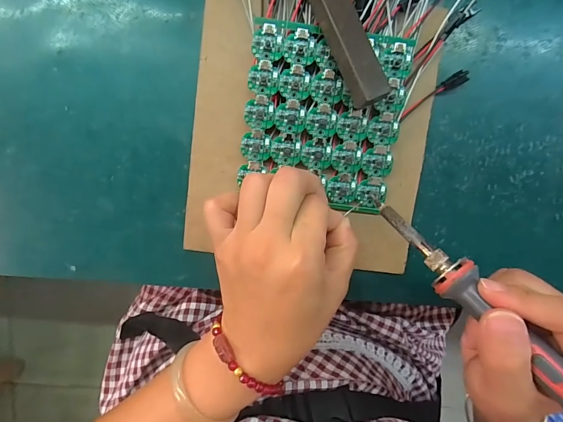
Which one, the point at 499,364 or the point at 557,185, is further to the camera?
the point at 557,185

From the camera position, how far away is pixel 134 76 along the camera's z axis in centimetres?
24.3

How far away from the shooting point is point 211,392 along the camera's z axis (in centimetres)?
21.8

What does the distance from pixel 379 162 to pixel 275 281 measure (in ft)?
0.386

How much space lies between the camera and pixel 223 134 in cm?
24.9

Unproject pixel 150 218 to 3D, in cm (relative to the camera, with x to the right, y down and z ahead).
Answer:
(-10.0, 0.5, 25.7)

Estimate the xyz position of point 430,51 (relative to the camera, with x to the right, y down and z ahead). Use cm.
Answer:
(10.5, -11.2, 23.8)

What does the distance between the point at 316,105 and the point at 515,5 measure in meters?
0.161

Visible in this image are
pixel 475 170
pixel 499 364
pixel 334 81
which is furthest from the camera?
pixel 475 170

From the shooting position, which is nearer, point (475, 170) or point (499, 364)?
point (499, 364)

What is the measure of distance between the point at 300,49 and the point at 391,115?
77mm

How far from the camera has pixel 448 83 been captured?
0.789 feet

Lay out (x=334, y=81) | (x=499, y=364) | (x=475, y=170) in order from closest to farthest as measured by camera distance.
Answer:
(x=499, y=364) → (x=334, y=81) → (x=475, y=170)

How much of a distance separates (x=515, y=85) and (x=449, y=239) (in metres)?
0.123

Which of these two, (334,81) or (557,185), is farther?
(557,185)

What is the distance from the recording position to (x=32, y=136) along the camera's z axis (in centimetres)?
25.0

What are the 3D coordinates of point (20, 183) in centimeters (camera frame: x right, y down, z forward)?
(-19.5, -2.0, 25.4)

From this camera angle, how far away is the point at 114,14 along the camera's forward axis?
24.0 cm

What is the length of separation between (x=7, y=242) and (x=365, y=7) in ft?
1.014

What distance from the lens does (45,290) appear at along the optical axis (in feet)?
3.557

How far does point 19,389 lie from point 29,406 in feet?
0.234

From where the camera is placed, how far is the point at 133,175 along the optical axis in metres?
0.254

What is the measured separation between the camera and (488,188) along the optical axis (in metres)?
0.258
